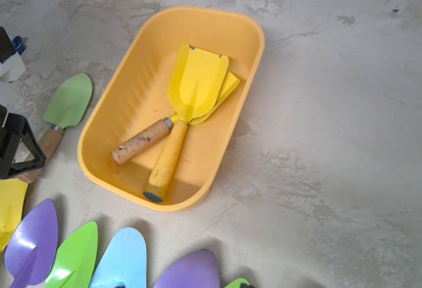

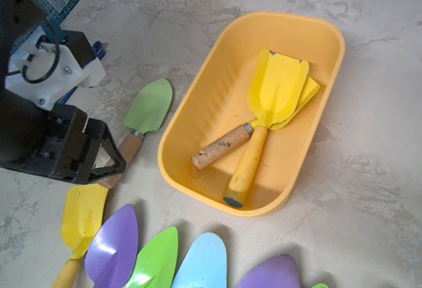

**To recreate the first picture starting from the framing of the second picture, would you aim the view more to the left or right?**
right

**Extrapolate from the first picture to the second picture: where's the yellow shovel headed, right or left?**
right

